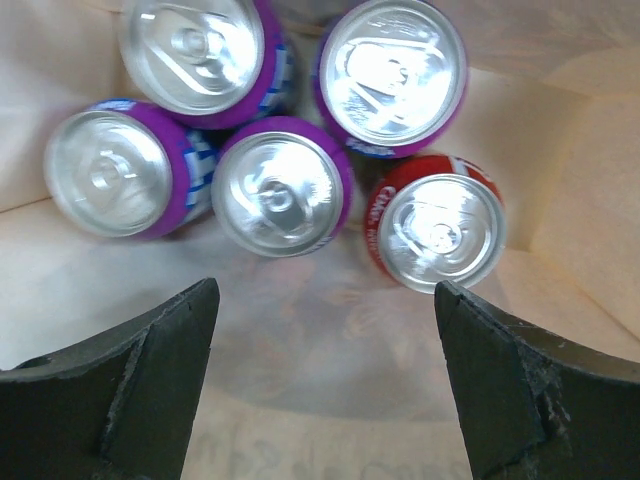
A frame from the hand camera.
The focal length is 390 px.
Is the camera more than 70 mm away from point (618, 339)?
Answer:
Yes.
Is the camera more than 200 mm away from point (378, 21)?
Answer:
No.
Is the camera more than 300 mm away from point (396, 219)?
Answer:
No.
